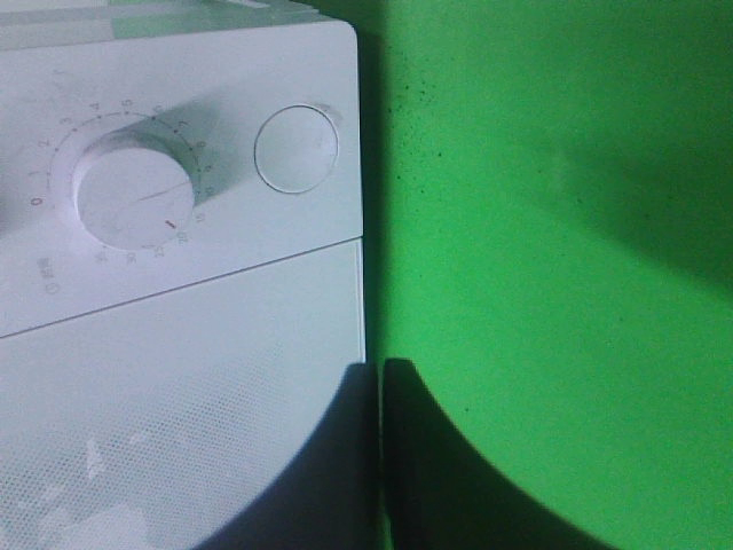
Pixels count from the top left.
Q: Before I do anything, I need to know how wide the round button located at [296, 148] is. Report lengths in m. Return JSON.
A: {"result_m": 0.033}
